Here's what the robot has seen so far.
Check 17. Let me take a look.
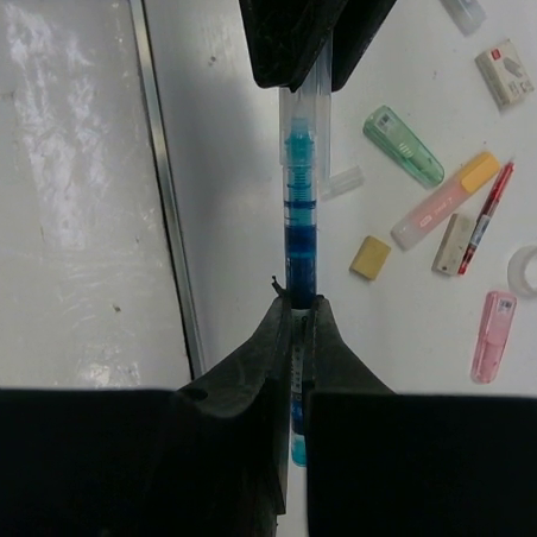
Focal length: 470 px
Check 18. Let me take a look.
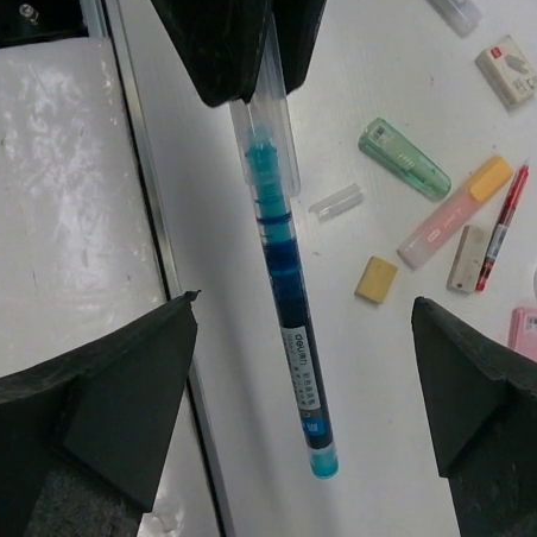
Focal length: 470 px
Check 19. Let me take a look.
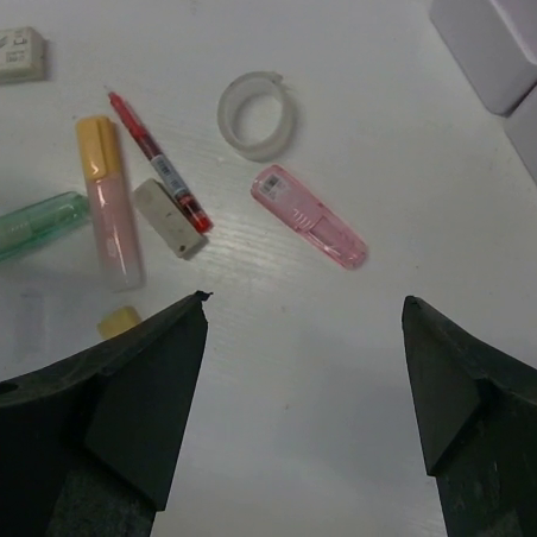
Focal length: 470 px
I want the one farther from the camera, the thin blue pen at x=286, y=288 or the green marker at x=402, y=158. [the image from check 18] The green marker.
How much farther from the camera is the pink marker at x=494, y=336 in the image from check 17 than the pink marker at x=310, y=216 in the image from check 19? 12.5 cm.
